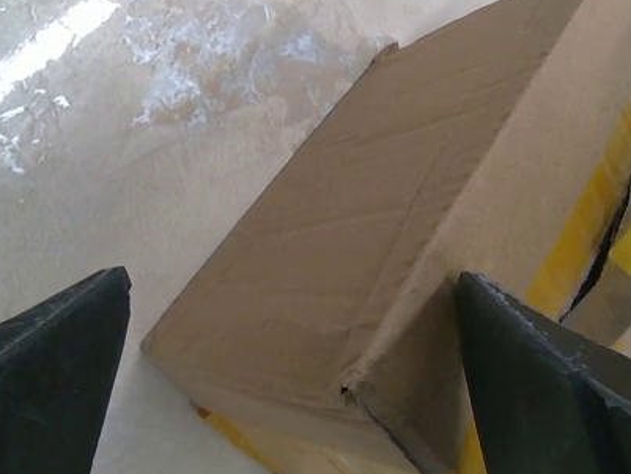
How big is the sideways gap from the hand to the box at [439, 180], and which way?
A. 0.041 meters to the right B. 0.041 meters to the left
A
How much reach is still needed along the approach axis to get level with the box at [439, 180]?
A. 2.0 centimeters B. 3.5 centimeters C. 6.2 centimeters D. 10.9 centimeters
B
